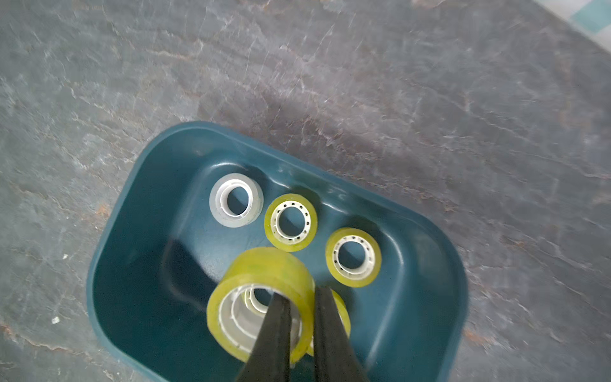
### Where along the depth axis is the yellow roll seen at 289,243, counting from the camera? Answer in centimetres. Round it. Just the number.
19

### Edge to edge, how wide is the tape roll seen at 359,276? Answer in centimetres. Round it. Just the number.
5

### What's the range from the camera to the tape roll seen at 359,276? Answer in centimetres. Round it. Just the number.
19

### Determine the distance from the yellow roll seen at 289,243 to the tape roll seen at 359,276. Answer in centimetres. Round it. Just the number.
7

